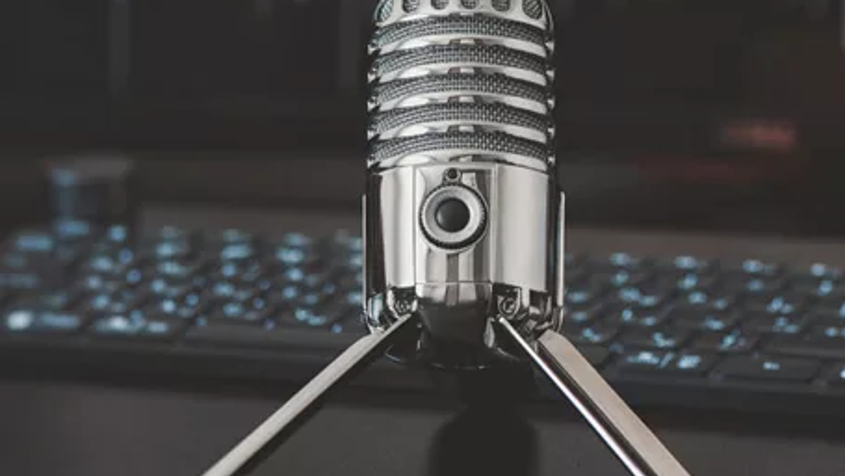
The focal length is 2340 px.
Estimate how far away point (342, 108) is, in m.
0.986
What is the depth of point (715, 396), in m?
0.649
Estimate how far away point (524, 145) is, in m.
0.592
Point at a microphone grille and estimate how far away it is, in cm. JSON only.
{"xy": [461, 67], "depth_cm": 58.0}
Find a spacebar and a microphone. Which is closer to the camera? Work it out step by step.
Spacebar: pixel (270, 337), depth ~ 68.7 cm
Microphone: pixel (461, 160), depth ~ 58.5 cm
Depths: 58.5 < 68.7
Closer to the camera: microphone
